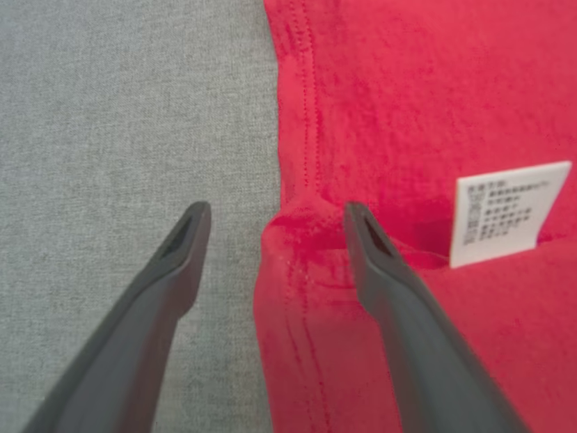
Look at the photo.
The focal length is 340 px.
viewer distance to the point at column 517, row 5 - 14.1 centimetres.
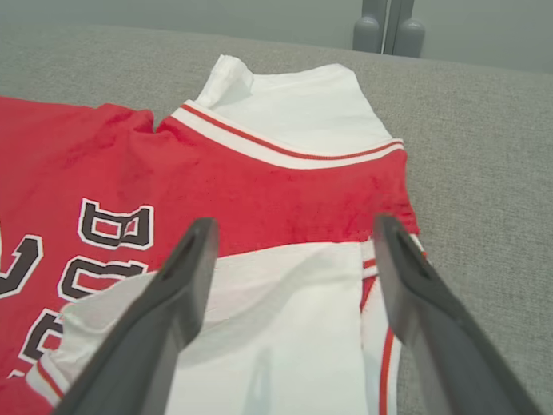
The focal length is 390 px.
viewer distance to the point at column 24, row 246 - 23.6 centimetres.
